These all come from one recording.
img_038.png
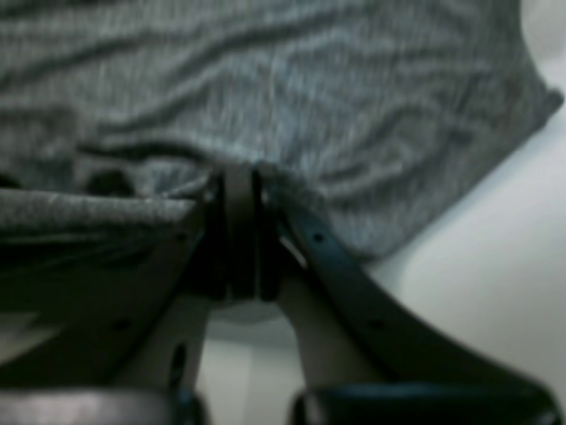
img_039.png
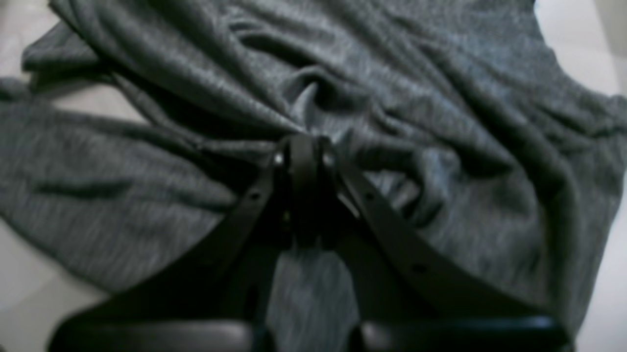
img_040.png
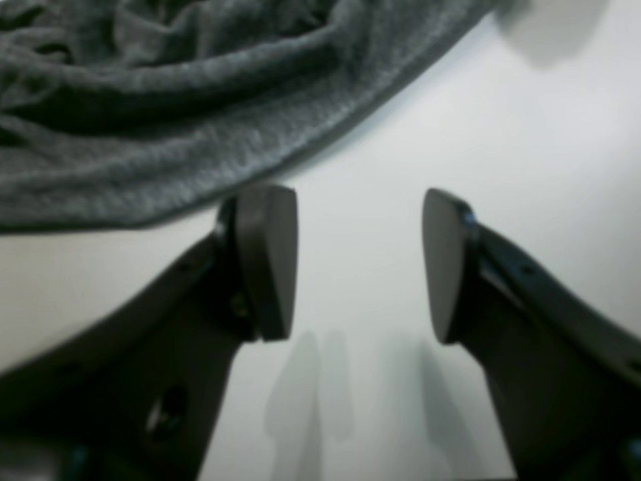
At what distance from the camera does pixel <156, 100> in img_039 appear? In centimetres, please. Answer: Roughly 16.9 centimeters.
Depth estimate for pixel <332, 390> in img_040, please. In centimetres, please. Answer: It's about 17.9 centimeters away.
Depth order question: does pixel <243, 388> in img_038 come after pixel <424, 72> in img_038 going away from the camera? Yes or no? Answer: No
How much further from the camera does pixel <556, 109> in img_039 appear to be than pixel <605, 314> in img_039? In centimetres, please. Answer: By about 4.4 centimeters.
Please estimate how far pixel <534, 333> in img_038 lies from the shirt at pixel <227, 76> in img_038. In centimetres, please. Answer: Straight line: 22.5 centimeters.
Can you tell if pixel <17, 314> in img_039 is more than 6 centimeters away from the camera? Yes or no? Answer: Yes
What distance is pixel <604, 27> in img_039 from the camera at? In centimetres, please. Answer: Approximately 25.3 centimeters.
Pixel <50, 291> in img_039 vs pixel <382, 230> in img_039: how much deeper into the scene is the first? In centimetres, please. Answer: About 6.4 centimeters.
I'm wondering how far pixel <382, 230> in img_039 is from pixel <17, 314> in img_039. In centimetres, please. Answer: Close to 18.2 centimeters.
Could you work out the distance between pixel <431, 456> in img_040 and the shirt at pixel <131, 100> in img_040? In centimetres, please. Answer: About 22.4 centimeters.
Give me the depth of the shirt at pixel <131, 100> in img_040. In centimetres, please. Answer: The camera is 17.6 centimeters from the shirt at pixel <131, 100> in img_040.
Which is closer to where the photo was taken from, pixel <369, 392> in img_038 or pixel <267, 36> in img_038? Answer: That's pixel <369, 392> in img_038.
